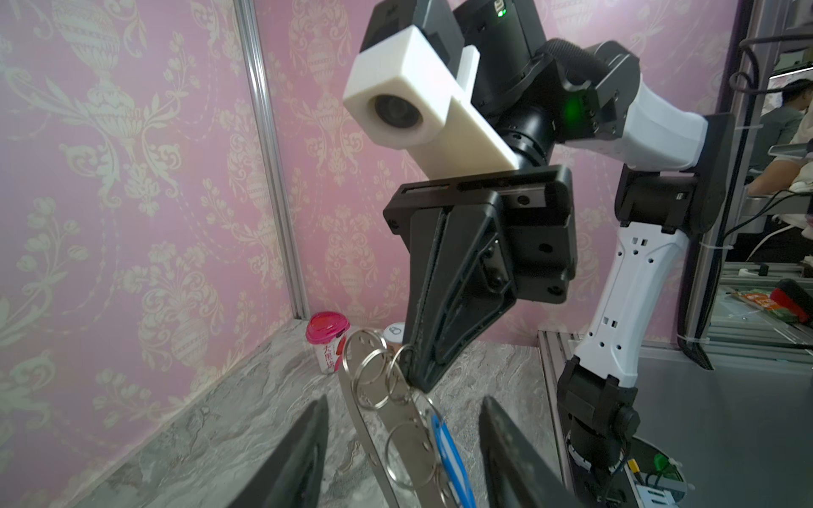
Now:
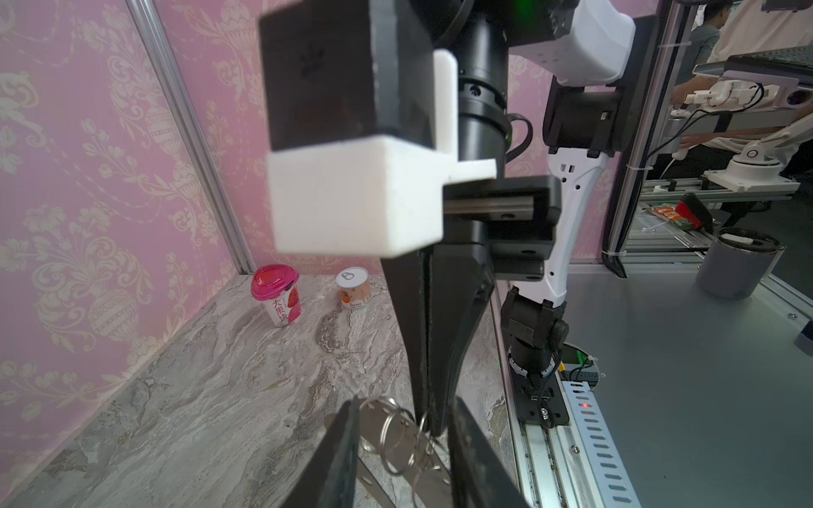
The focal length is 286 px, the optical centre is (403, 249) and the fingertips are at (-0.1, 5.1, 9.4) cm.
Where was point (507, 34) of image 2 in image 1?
[556, 125]
